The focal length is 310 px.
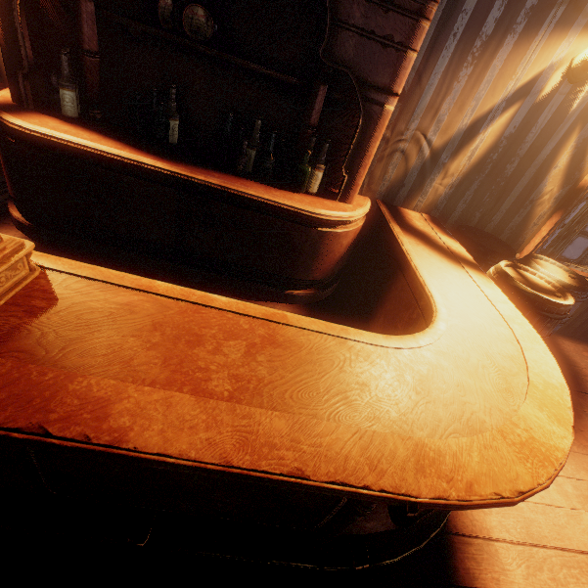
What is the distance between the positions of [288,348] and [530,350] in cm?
149

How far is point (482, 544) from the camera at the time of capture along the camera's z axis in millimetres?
1860

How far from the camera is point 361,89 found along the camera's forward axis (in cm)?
247

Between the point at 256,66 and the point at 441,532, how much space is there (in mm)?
3334

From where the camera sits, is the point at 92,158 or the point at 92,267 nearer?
the point at 92,267

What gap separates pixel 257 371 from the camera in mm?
1134

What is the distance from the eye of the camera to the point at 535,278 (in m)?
2.83

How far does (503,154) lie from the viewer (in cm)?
312

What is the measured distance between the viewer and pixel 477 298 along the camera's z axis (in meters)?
2.18

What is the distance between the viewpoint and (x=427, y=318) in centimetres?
204

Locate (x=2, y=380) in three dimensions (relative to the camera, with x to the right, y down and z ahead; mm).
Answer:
(-802, 237, 836)

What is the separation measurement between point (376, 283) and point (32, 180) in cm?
298

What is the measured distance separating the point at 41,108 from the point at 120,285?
2.49 metres

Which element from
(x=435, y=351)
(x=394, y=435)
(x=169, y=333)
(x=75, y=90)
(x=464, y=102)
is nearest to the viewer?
(x=394, y=435)

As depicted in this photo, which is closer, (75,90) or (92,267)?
(92,267)

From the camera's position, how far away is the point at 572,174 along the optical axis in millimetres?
3230

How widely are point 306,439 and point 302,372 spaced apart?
0.27 meters

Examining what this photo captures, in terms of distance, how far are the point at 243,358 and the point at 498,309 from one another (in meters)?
1.83

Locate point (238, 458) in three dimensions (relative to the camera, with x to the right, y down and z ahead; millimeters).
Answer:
(-157, 461, 864)

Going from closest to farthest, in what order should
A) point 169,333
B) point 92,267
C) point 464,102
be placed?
point 169,333 < point 92,267 < point 464,102

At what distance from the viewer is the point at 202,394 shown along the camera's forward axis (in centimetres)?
99

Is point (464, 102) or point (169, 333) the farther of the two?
point (464, 102)

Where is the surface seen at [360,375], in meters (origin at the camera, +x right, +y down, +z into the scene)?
(0.27, 0.33, 1.27)
